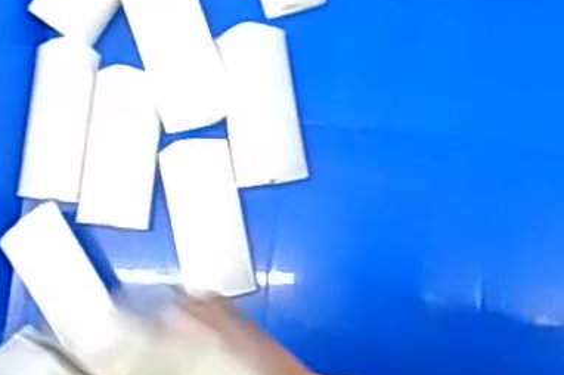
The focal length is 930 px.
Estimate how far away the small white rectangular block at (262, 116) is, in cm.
27.2
